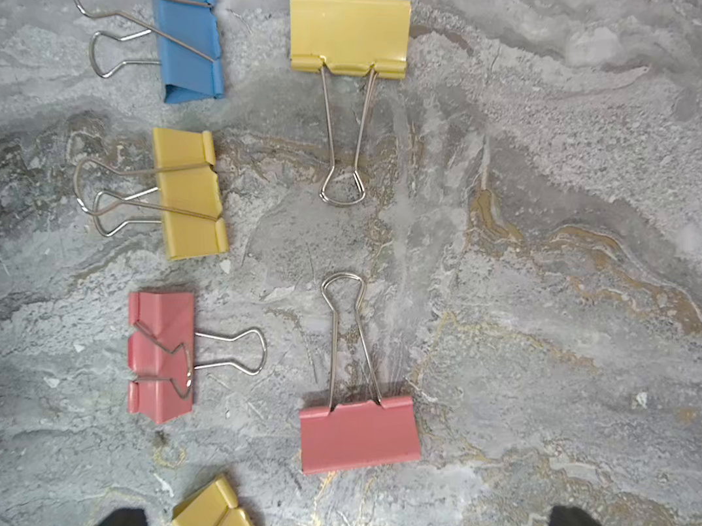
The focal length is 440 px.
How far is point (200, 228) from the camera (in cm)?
19.1
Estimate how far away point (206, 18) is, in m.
0.20
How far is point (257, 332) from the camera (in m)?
0.20
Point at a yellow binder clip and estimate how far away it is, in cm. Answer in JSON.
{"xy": [187, 183], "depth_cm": 18.9}
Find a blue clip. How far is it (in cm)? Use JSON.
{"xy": [187, 29], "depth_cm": 19.0}
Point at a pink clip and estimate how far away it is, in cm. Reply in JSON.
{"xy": [361, 434], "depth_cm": 19.1}
